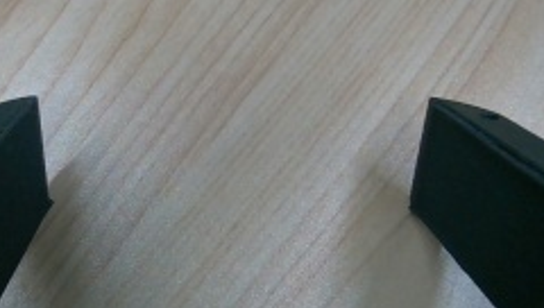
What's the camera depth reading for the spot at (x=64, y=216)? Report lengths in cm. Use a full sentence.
Seen from the camera, the spot at (x=64, y=216) lies at a depth of 9.7 cm.
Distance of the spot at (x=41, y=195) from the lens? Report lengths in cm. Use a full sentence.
The picture puts the spot at (x=41, y=195) at a depth of 8.8 cm.
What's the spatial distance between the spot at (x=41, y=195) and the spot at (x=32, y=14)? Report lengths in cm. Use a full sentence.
distance from the spot at (x=41, y=195) to the spot at (x=32, y=14) is roughly 5.3 cm
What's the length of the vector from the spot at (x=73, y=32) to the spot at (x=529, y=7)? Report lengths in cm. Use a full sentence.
The spot at (x=73, y=32) and the spot at (x=529, y=7) sit about 11.6 cm from each other.
